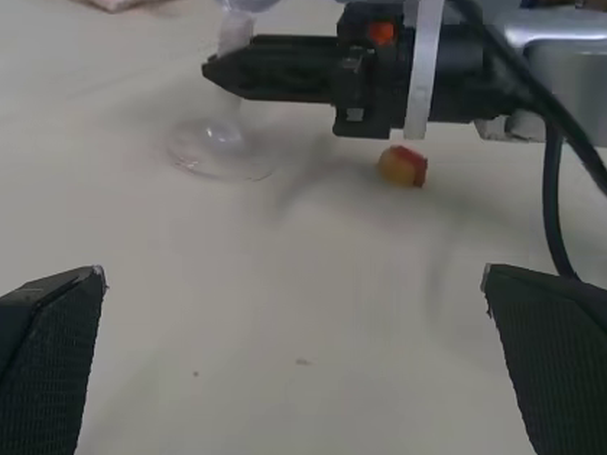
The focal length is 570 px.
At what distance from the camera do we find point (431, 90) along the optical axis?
0.261 metres

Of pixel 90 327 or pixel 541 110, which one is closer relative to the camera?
pixel 90 327

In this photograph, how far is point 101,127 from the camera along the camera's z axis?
330 millimetres

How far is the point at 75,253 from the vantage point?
0.243m

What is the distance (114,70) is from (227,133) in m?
0.112

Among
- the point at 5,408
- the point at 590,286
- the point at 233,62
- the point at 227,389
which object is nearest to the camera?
the point at 5,408

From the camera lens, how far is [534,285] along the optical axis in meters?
0.092

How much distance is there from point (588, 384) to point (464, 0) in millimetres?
188

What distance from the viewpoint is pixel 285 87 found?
0.282 metres

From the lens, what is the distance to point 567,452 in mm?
81

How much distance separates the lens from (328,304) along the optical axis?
0.834 ft

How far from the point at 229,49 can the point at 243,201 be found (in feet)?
0.257

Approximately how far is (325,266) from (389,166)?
0.107m

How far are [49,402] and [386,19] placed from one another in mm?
235

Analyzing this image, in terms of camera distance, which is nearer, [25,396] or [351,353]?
[25,396]

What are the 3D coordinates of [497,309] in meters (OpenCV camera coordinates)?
(0.034, 0.015, 0.104)

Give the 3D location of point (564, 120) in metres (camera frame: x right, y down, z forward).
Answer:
(0.111, -0.046, 0.254)

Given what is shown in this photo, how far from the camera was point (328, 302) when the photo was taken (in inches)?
10.04

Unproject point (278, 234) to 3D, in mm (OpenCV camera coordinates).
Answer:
(-13, 4, 287)

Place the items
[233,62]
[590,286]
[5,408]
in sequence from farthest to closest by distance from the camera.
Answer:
1. [233,62]
2. [590,286]
3. [5,408]

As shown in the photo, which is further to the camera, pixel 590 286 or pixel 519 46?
pixel 519 46

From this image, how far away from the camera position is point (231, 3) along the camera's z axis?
255 millimetres

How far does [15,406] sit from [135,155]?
266mm
